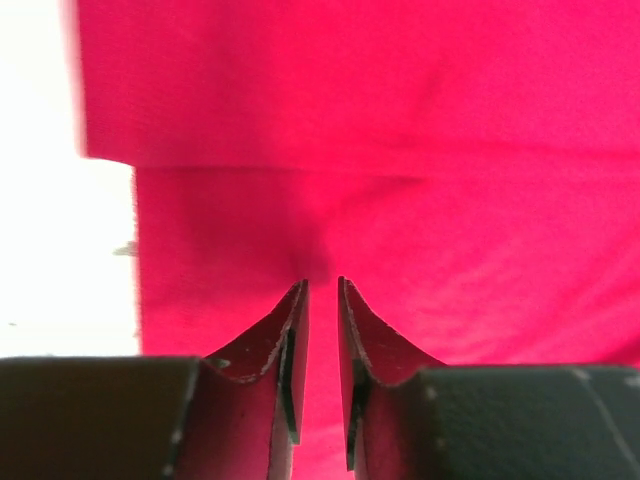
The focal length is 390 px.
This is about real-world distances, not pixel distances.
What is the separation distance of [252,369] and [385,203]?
0.094 meters

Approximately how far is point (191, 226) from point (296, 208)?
0.120ft

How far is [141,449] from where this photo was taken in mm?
29

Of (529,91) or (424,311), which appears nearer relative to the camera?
(529,91)

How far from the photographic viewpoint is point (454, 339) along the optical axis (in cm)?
20.0

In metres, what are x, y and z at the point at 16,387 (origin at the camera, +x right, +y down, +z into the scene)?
(-0.026, 0.012, 0.032)

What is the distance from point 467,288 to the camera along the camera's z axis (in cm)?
18.5

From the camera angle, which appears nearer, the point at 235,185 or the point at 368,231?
the point at 235,185

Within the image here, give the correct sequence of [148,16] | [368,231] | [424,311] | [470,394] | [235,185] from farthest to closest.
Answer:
[424,311] → [368,231] → [235,185] → [148,16] → [470,394]

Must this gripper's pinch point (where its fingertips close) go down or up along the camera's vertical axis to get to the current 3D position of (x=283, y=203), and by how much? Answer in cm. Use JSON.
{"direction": "up", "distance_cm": 3.2}

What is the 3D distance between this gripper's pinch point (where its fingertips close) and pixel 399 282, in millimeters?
39

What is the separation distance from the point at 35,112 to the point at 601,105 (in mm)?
194

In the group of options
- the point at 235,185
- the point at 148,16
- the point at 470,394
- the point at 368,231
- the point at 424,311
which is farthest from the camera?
the point at 424,311

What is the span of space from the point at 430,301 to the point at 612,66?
0.116 meters

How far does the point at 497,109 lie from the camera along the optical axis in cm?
14.1

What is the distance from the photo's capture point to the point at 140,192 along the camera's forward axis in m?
0.124

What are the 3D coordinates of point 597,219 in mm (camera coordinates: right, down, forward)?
(129, -10, 184)

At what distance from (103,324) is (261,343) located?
3.38 inches

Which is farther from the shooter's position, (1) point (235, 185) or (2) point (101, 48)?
(1) point (235, 185)

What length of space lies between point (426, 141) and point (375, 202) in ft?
0.094

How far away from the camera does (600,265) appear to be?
0.201 meters

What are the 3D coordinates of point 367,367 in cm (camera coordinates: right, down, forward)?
(0.8, 2.3, 7.3)

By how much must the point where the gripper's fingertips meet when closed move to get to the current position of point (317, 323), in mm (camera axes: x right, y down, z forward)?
(-2, 16, 15)

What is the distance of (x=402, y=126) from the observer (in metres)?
0.136

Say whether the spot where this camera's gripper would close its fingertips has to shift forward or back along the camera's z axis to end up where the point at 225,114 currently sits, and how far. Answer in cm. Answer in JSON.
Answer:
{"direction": "back", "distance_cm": 3.1}

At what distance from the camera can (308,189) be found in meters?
0.138

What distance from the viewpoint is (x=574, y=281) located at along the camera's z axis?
202 mm
